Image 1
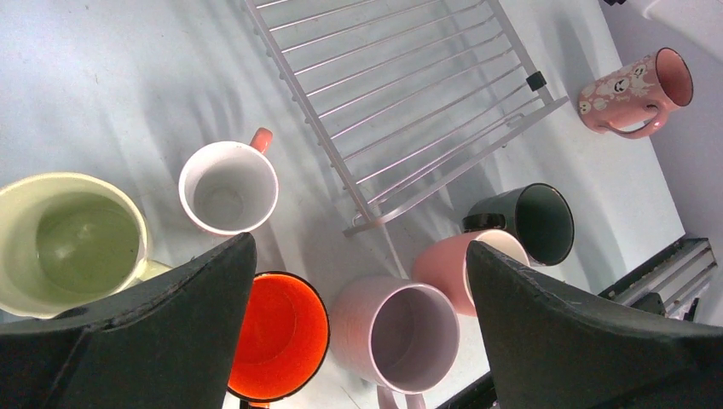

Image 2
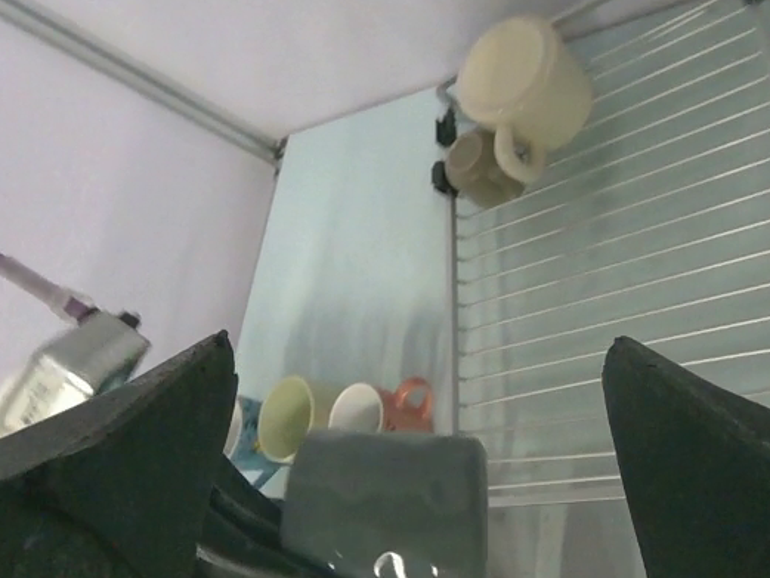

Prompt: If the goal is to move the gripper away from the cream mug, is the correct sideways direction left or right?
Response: Left

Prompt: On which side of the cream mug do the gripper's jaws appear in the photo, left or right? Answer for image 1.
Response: Right

